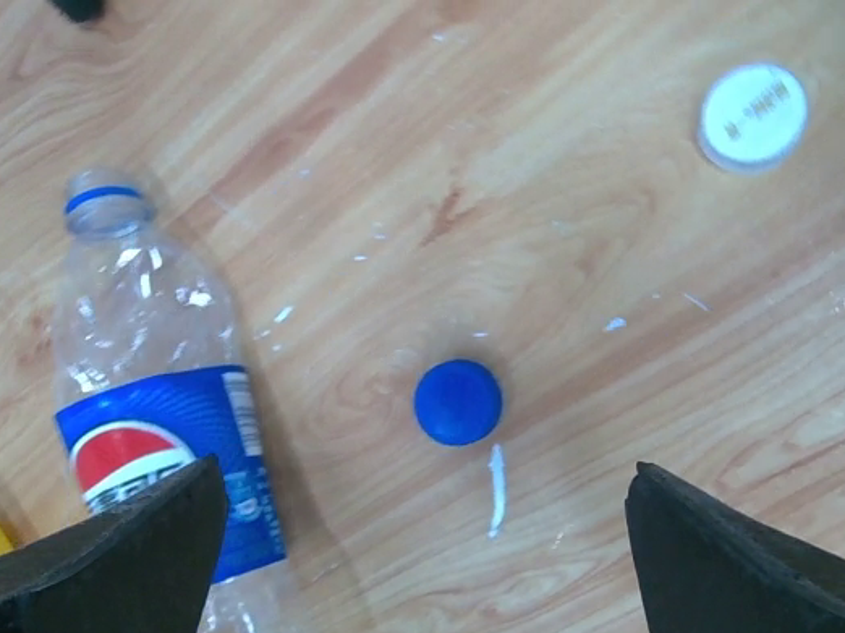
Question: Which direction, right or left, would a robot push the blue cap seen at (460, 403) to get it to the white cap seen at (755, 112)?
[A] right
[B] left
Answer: A

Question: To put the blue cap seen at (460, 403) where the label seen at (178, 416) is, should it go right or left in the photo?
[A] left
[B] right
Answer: A

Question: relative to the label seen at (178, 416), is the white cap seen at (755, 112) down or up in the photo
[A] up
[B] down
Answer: A

